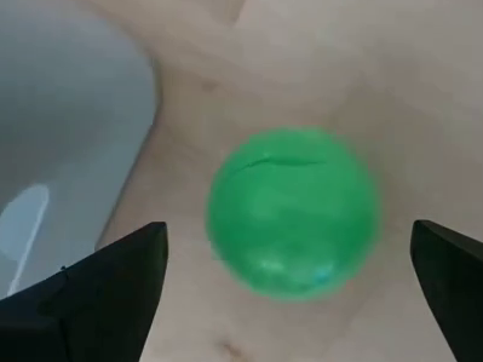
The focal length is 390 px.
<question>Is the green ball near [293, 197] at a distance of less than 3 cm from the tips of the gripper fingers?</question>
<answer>yes</answer>
